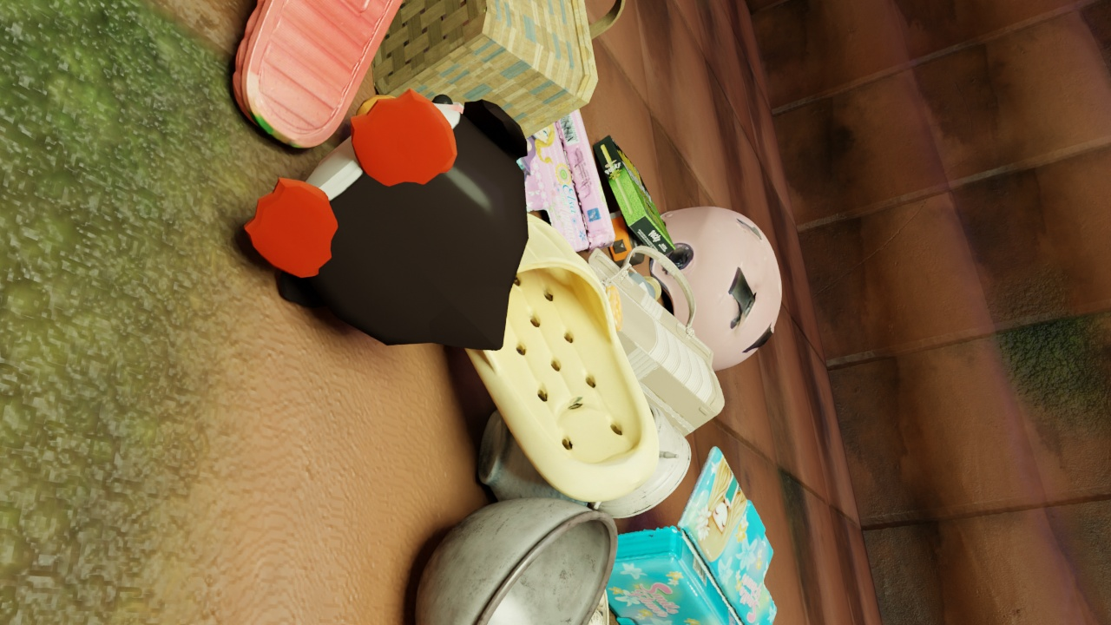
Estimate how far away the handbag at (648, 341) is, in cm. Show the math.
Opposite edges: (597, 249), (690, 433)
Physical size ~ 20.9 cm
Apparent size = sqrt((690 - 597)**2 + (433 - 249)**2) = 206 px
Focal length ~ 800 px
Distance from the camera = focal length * physical size / apparent size = 800 * 20.9 / 206 = 81.2 cm
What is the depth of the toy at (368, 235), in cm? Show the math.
Opposite edges: (245, 225), (528, 225)
Physical size ~ 17.2 cm
Apparent size = 528 - 245 = 283 px
Distance from the camera = focal length * physical size / apparent size = 800 * 17.2 / 283 = 48.6 cm
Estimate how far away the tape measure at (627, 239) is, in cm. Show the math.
Opposite edges: (610, 213), (637, 265)
Physical size ~ 7.1 cm
Apparent size = sqrt((637 - 610)**2 + (265 - 213)**2) = 59 px
Distance from the camera = focal length * physical size / apparent size = 800 * 7.1 / 59 = 96.3 cm
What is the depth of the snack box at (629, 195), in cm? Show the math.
Opposite edges: (607, 136), (667, 255)
Physical size ~ 16.4 cm
Apparent size = sqrt((667 - 607)**2 + (255 - 136)**2) = 133 px
Distance from the camera = focal length * physical size / apparent size = 800 * 16.4 / 133 = 98.6 cm
